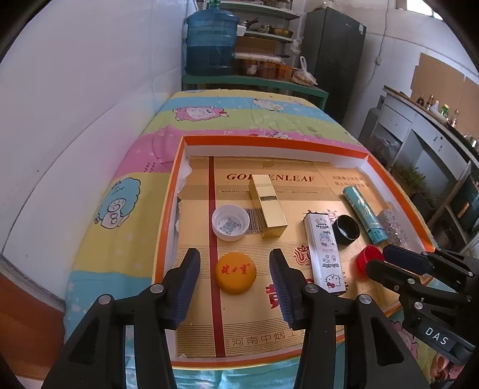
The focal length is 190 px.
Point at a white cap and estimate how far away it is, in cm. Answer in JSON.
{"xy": [230, 220], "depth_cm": 15.3}
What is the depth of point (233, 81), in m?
0.775
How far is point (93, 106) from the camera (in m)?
0.141
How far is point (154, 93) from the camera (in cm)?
36.1
